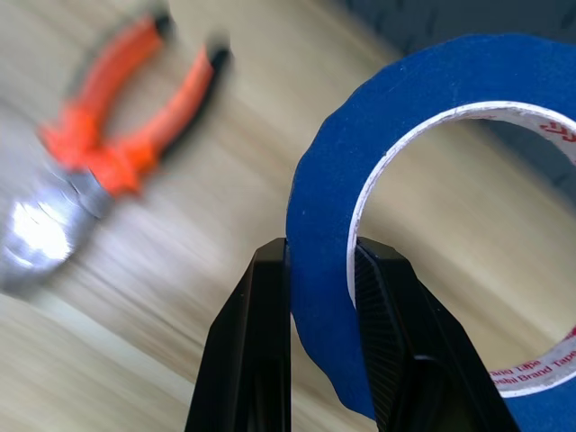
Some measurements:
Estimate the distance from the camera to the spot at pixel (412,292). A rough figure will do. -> 70 mm
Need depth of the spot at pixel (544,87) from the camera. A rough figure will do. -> 95 mm
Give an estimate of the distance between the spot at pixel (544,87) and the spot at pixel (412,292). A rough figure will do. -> 72 mm
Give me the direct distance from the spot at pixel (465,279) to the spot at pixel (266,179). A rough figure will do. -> 129 mm
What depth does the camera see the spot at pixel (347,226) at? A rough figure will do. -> 97 mm
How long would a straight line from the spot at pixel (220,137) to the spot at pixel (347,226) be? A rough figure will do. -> 106 mm
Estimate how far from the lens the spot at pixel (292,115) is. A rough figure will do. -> 193 mm
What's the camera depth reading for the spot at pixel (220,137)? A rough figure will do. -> 180 mm
